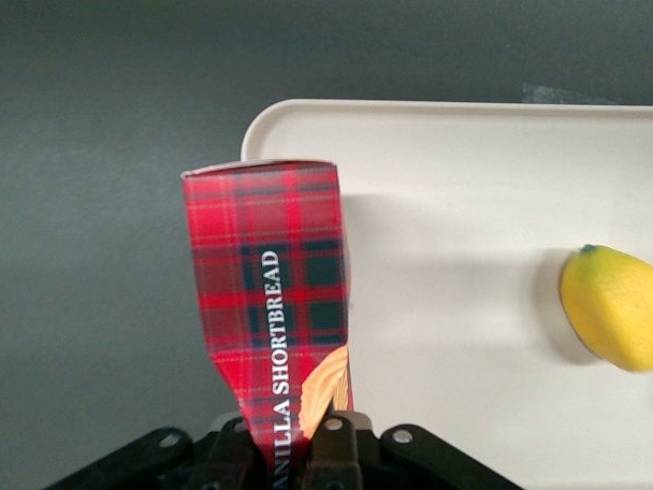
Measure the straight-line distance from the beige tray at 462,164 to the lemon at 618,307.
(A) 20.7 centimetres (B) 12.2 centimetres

B

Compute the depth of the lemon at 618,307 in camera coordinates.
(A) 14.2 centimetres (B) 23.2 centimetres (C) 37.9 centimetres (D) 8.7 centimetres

B

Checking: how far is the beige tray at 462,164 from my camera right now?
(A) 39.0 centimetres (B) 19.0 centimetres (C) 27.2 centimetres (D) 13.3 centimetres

C

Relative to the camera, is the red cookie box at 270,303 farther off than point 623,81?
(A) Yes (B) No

B

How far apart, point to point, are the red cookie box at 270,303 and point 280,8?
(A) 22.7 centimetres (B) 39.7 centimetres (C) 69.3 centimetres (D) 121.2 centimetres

A

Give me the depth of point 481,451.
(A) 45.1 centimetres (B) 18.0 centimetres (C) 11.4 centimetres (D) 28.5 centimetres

D

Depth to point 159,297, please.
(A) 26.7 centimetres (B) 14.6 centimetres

A

